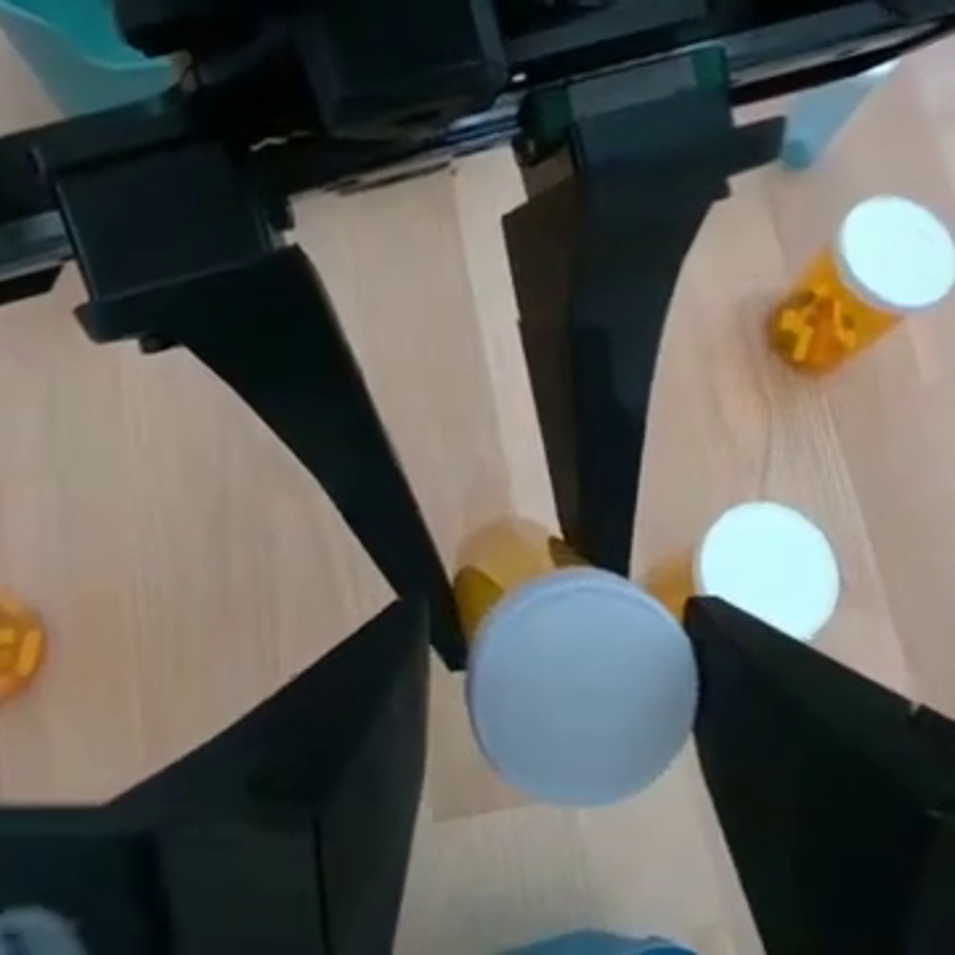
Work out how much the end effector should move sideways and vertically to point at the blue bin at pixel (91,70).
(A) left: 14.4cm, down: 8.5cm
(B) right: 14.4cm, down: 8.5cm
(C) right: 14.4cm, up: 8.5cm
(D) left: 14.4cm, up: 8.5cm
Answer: (D)
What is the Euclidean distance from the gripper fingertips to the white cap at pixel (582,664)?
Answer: 1.3cm
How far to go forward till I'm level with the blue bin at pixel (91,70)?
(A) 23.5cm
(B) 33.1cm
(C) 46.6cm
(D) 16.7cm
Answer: (A)
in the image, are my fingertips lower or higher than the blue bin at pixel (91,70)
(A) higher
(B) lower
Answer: (B)
